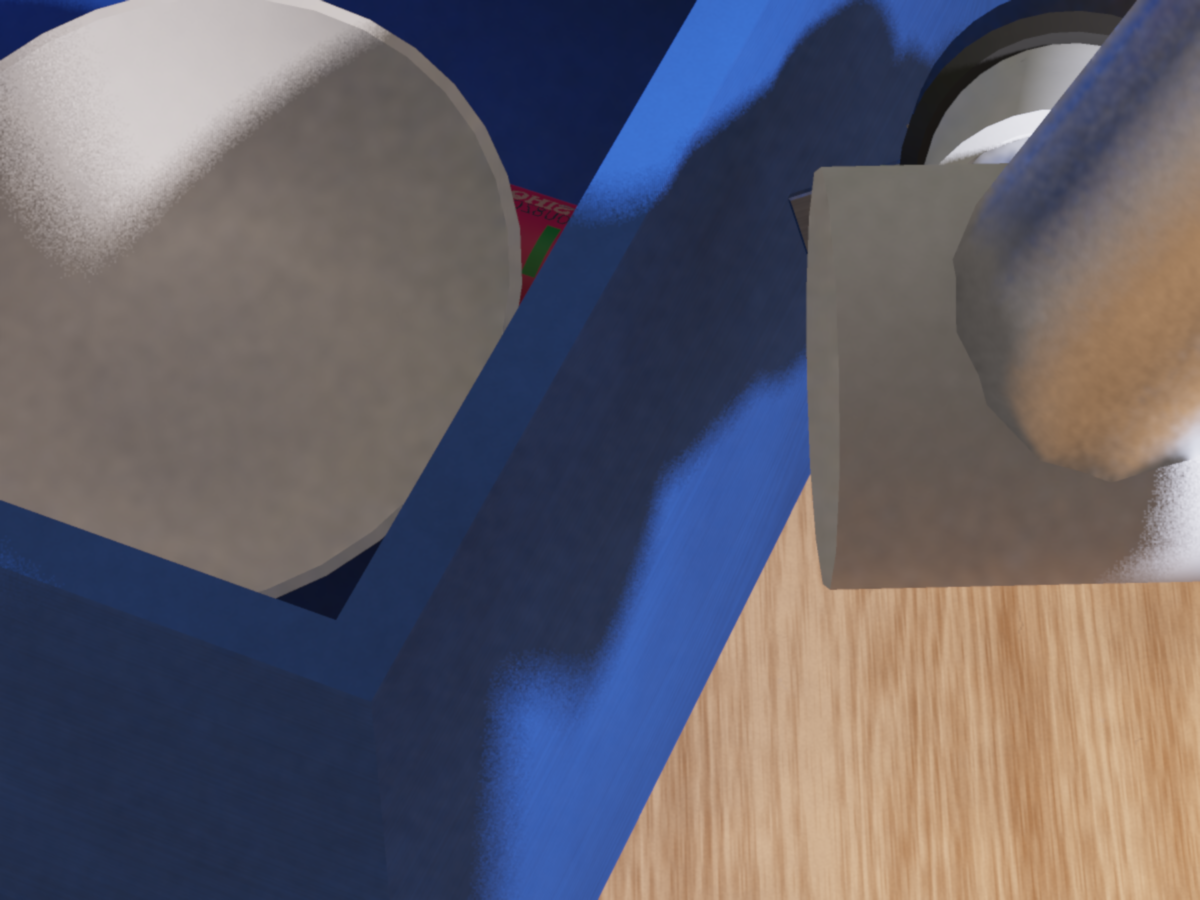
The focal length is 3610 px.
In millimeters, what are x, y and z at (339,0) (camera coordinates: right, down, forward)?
(-76, -130, 1047)

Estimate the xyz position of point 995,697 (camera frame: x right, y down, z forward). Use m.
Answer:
(0.099, 0.062, 0.900)

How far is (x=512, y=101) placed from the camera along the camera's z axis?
1.02 metres

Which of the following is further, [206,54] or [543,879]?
[206,54]

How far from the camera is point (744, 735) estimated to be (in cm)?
89.4

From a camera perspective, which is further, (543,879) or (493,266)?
(493,266)

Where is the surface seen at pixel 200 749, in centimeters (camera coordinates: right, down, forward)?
(-7.5, 5.6, 67.5)

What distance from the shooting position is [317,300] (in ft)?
2.96

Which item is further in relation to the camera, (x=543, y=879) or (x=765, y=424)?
(x=765, y=424)

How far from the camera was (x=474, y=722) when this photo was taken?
27.79 inches

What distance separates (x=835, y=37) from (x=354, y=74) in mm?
143

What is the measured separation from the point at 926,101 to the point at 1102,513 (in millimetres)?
184

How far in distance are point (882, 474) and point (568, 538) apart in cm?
20.5

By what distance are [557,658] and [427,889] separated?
6.4 centimetres

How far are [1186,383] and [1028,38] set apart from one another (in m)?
0.21

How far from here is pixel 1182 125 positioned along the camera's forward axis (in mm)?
452

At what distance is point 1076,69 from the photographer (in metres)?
0.66

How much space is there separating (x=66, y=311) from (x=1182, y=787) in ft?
0.99

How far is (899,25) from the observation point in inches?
34.26

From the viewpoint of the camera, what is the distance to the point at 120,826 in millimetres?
713

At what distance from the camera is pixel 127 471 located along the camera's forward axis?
2.930 feet
